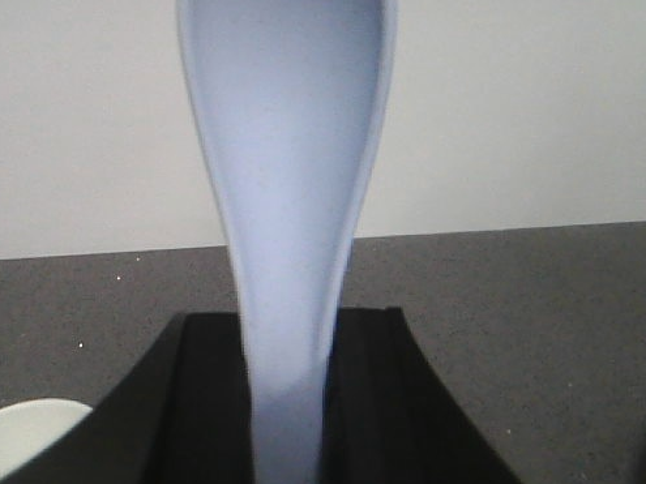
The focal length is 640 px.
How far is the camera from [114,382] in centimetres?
53.1

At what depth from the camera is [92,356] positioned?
55.7cm

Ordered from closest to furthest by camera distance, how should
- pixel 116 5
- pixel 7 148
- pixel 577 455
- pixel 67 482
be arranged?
pixel 67 482
pixel 577 455
pixel 116 5
pixel 7 148

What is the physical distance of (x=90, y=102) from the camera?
620 mm

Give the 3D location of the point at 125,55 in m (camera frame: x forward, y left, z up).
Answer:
(0.603, 0.190, 0.180)

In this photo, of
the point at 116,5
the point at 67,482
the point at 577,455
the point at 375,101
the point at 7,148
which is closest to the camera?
the point at 67,482

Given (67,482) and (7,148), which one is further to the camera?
(7,148)

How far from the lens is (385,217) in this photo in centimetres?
73.1

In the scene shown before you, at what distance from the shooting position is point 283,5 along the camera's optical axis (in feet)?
0.33

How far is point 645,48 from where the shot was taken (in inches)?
26.57

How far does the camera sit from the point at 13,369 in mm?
540

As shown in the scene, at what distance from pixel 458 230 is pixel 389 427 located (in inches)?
26.89

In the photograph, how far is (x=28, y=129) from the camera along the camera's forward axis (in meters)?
0.62

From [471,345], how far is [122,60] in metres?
0.42

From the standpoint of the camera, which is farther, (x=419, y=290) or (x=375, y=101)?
(x=419, y=290)

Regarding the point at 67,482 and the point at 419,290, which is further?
the point at 419,290

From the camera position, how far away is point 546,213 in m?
0.75

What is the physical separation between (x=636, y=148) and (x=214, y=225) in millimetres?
471

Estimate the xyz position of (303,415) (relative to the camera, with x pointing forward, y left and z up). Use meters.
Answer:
(0.098, 0.003, -0.026)

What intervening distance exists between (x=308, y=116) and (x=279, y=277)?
26 mm

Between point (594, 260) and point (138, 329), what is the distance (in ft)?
1.54

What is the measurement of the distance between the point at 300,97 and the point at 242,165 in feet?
0.05

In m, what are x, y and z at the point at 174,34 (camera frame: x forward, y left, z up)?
(0.566, 0.135, 0.188)
